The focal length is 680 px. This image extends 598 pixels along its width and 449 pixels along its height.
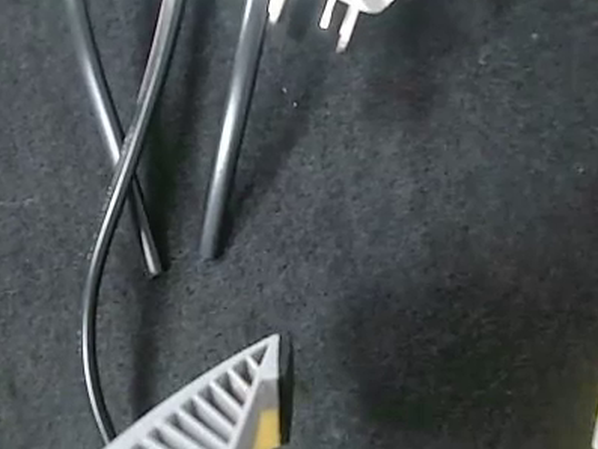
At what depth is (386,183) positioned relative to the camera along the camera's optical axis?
0.468 ft

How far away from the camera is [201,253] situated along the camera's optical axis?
154mm

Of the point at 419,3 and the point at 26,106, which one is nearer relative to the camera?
the point at 419,3

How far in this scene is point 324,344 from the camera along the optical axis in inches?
5.65

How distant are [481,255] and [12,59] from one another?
0.402 ft

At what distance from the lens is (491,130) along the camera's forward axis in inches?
5.41

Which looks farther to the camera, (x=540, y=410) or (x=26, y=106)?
(x=26, y=106)

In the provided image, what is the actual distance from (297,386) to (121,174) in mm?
60

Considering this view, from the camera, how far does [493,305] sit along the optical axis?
0.441ft

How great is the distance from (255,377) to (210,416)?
12 millimetres

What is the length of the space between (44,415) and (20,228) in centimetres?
4.5

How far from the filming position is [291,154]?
150mm

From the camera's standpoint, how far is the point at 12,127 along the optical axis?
0.172 meters

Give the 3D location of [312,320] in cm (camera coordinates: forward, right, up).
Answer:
(14.5, 0.3, -2.0)

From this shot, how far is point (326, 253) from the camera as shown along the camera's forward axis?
14.5cm

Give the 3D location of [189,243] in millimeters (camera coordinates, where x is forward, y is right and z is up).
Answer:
(155, -25, -4)

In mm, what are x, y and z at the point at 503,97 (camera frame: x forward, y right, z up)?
(137, 41, 25)

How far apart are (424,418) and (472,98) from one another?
2.58 inches

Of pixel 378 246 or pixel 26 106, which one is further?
pixel 26 106

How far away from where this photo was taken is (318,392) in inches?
5.64

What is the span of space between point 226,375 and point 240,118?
58 mm
